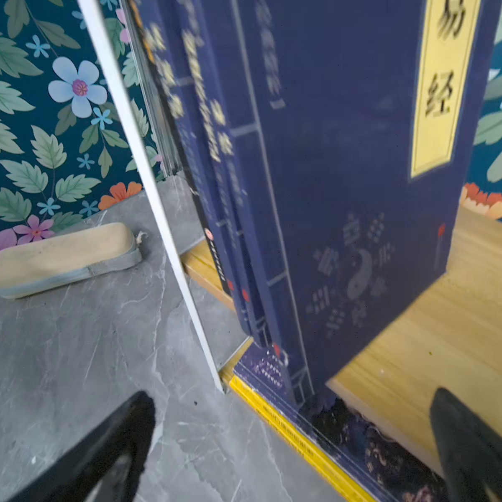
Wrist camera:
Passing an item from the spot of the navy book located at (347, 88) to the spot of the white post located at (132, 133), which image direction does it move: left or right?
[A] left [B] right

A

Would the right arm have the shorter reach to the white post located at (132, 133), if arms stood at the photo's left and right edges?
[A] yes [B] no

B

